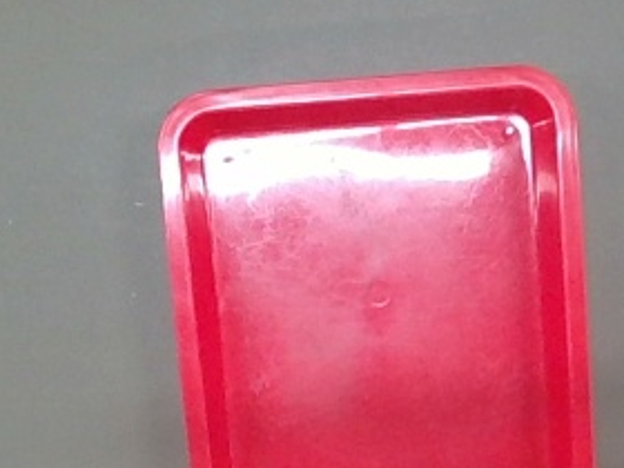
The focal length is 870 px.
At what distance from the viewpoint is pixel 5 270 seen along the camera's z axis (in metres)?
0.59

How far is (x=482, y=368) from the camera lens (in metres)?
0.57

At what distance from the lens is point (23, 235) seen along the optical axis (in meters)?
0.59

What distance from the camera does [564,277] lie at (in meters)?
0.55

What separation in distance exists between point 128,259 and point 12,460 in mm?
162

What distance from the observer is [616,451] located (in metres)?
0.57

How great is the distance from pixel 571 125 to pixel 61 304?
0.35 meters

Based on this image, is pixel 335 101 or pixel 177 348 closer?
pixel 335 101

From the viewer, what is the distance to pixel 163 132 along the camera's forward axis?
55.5cm

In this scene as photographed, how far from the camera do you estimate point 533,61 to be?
575mm

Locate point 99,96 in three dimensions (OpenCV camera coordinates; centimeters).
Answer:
(-13.9, -8.8, 59.1)

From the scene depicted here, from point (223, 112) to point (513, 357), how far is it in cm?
24.7

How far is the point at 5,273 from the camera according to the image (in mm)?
594

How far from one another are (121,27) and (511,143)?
0.27 metres

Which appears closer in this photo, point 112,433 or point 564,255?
point 564,255

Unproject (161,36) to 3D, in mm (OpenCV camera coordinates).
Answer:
(-97, -127, 589)
